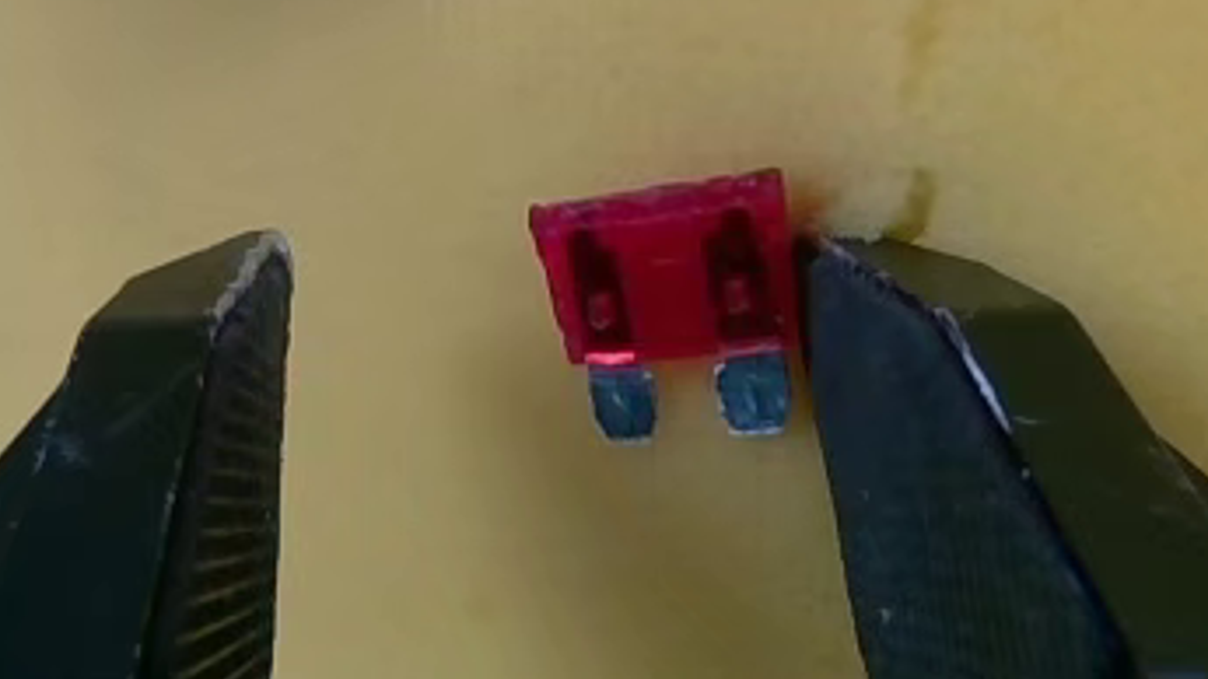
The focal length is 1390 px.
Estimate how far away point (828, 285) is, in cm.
9.2
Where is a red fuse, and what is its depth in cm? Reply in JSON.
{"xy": [674, 271], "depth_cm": 9.7}
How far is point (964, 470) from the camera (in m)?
0.07
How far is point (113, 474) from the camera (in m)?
0.07
